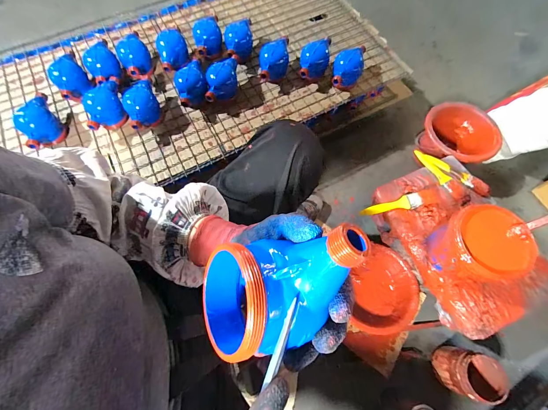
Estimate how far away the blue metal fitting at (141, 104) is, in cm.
69.0
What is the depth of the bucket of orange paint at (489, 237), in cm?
54.3
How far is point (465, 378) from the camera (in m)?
0.570
